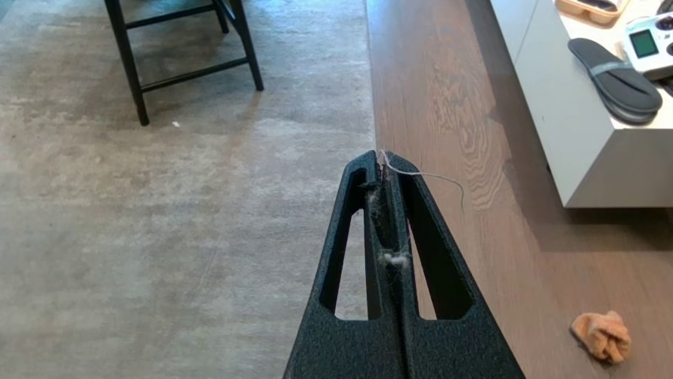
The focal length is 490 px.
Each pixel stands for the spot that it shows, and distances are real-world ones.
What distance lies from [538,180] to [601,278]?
1.108 ft

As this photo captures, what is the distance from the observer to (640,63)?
1.120 m

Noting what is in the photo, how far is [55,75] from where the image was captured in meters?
1.738

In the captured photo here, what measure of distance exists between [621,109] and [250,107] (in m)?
1.080

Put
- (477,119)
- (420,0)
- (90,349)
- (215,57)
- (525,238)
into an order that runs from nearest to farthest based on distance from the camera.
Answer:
(90,349)
(525,238)
(477,119)
(215,57)
(420,0)

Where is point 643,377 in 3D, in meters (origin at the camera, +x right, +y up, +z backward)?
(0.707, -0.432, -1.117)

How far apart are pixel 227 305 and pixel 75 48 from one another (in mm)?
1230

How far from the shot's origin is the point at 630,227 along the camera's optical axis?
4.515ft

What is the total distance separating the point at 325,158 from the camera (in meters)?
1.513

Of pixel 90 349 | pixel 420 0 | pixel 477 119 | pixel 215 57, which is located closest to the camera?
pixel 90 349

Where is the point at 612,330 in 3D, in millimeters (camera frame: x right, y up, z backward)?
(626, -321, -1103)

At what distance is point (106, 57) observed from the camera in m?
1.805

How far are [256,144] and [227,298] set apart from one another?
52.2 centimetres

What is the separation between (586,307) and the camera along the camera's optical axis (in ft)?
4.012

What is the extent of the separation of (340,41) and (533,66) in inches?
28.28

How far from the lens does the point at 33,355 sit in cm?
113.5

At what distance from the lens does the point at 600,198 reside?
124.7 centimetres

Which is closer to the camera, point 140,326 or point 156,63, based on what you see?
point 140,326

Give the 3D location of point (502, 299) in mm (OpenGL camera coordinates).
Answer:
(417, -279, -1230)

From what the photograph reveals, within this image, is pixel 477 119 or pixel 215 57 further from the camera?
pixel 215 57

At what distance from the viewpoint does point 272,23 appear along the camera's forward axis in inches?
76.52

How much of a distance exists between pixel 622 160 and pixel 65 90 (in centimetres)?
170.3

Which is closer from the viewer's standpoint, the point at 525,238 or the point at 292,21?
the point at 525,238
